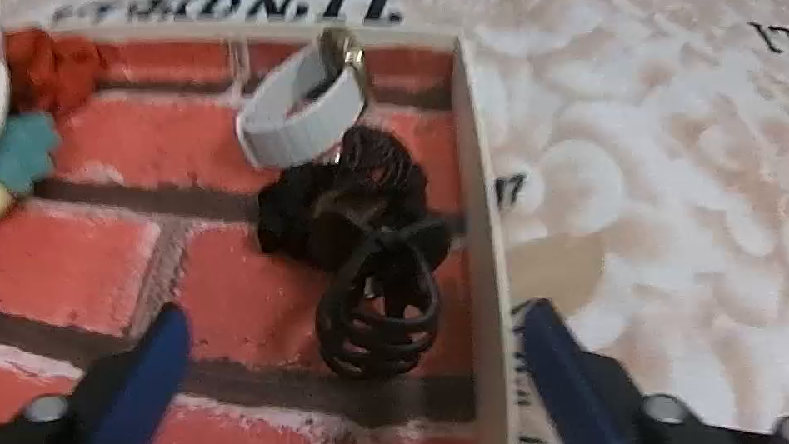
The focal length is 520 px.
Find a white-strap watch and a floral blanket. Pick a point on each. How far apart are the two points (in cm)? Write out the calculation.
White-strap watch: at (279, 135), depth ≈ 20.6 cm
Floral blanket: at (756, 187), depth ≈ 20.8 cm
Gap across the image ≈ 24.3 cm
Depth gap = 20.8 - 20.6 = 0.2 cm
Total distance = √(gap across the image² + depth gap²) = √(24.3² + 0.2²) = 24.3 cm
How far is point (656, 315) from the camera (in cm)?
16.8
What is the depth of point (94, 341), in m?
0.163
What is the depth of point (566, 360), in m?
0.087
